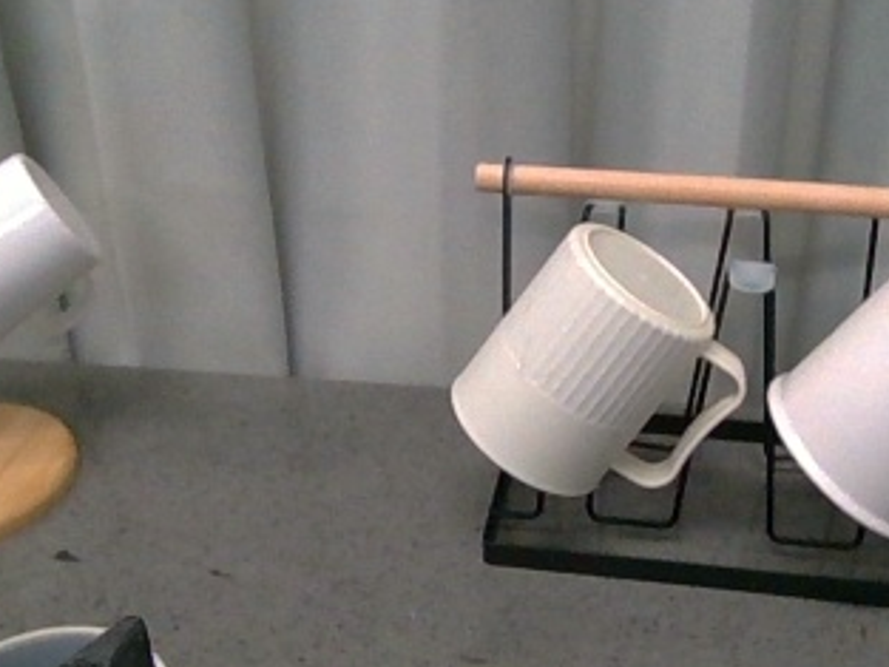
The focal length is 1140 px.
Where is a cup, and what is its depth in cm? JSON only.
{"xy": [606, 330], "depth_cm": 45.7}
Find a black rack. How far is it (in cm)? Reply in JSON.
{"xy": [745, 523], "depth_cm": 56.4}
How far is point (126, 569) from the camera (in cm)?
54.0
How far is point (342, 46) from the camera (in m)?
0.590
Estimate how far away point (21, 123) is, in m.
0.644
